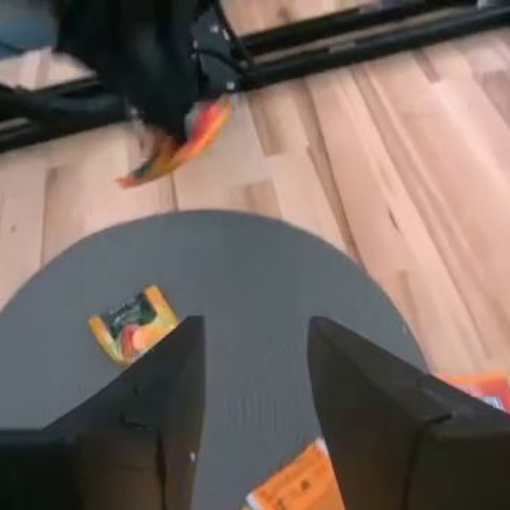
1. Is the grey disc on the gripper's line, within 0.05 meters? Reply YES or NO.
NO.
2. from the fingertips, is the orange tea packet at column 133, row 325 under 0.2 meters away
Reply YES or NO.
NO.
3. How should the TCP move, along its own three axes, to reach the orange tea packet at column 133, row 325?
0.078 meters to the left, then 0.127 meters down, then 0.234 meters forward.
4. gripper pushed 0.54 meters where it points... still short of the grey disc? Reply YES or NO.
NO.
